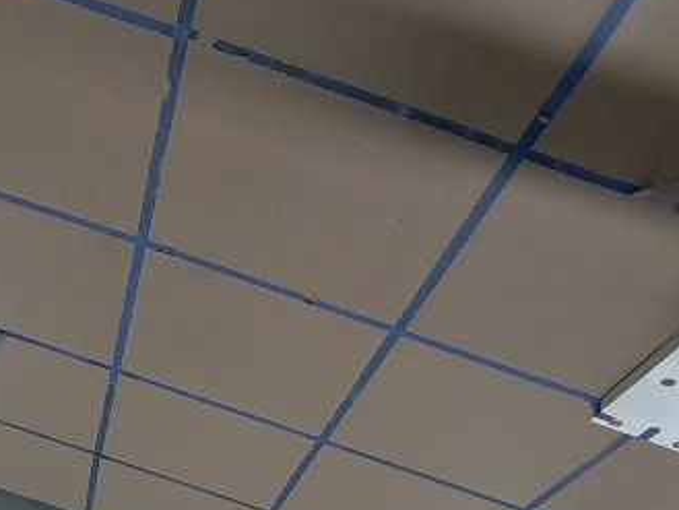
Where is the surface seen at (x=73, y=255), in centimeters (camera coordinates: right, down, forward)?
(-24.4, -0.1, 86.4)

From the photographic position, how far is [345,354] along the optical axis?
904 mm

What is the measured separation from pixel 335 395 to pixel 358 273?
0.203m

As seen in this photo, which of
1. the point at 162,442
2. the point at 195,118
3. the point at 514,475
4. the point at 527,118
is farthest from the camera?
the point at 162,442

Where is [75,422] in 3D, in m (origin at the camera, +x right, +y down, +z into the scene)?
(-0.321, 0.203, 1.136)

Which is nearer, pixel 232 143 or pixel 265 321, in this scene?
pixel 232 143

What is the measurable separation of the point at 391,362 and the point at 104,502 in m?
0.625

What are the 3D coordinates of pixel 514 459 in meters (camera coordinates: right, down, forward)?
(0.178, 0.208, 0.991)

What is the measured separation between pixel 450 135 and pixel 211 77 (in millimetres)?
168

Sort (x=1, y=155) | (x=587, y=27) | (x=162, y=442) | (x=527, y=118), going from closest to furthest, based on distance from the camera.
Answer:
(x=587, y=27) → (x=527, y=118) → (x=1, y=155) → (x=162, y=442)

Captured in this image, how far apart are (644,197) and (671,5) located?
0.501 ft

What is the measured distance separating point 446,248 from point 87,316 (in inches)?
15.21

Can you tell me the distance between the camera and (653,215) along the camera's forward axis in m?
0.694

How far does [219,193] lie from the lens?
76.0 centimetres

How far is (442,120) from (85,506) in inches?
36.77

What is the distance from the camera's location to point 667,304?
0.762 meters

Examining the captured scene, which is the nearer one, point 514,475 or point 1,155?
point 1,155

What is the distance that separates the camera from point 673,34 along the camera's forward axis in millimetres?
581

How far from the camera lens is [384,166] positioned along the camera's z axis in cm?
70.4

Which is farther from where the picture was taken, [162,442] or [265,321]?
[162,442]

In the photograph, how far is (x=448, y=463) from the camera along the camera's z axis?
3.374 ft

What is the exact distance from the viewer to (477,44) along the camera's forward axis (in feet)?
2.002

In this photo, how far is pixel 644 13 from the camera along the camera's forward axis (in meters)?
0.573
